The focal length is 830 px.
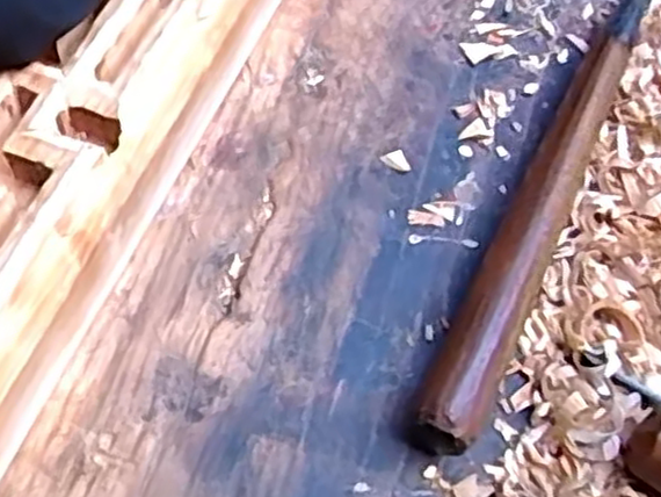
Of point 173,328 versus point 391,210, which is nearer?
point 173,328

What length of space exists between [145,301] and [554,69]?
161mm

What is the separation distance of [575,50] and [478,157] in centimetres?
6.1

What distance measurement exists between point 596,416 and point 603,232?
0.193 ft

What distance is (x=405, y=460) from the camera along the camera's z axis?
8.44 inches

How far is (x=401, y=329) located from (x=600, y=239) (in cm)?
6.8

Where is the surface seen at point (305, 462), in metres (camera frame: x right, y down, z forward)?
(-0.006, 0.054, 0.212)

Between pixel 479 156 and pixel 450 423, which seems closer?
pixel 450 423

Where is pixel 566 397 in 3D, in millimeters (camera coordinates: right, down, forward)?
(62, 39, 221)

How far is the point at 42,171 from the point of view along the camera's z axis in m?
0.218

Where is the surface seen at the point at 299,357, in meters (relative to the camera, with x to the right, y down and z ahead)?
(-0.008, 0.029, 0.225)

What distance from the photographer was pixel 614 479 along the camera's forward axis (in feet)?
0.701

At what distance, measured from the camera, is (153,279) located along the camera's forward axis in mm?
233

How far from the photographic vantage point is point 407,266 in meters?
0.243

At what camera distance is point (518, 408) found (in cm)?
22.3

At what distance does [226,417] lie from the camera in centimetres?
21.5

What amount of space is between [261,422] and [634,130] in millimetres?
154

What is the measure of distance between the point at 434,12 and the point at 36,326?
177mm

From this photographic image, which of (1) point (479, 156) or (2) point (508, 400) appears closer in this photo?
(2) point (508, 400)

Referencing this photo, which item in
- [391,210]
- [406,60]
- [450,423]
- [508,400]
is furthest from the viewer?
[406,60]

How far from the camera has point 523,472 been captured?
214mm

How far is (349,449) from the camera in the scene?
214 mm

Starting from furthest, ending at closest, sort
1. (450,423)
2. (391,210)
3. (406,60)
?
(406,60) > (391,210) > (450,423)
